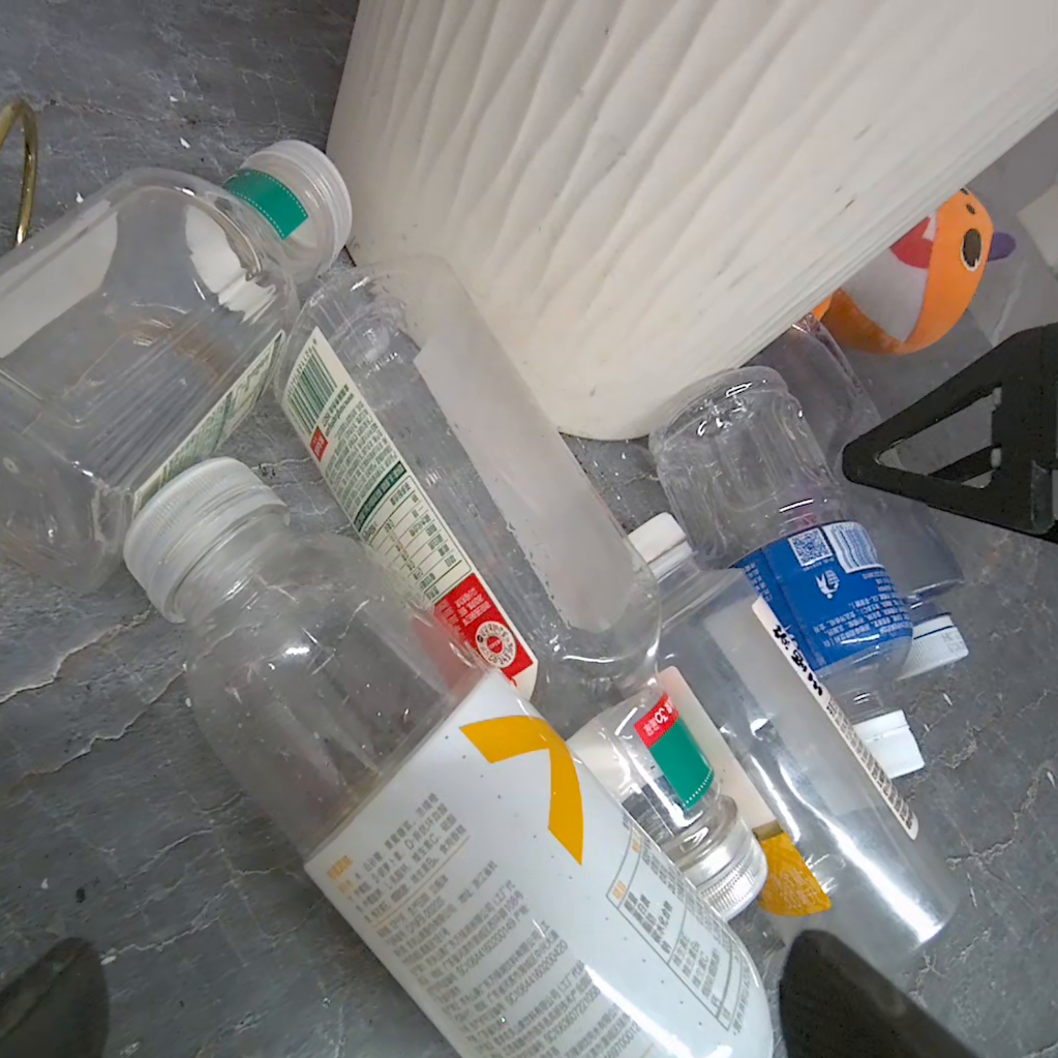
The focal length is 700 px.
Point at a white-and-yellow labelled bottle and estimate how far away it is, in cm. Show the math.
Pixel: (529, 913)
Opposite edges: (336, 909), (547, 726)
Apparent size = √((547 - 336)² + (909 - 726)²) = 279 px
Physical size ≈ 6.1 cm
Depth = focal length · physical size / apparent size = 700 · 6.1 / 279 = 15.3 cm
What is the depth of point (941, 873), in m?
0.218
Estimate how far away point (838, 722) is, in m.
0.224
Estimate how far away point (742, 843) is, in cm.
20.2
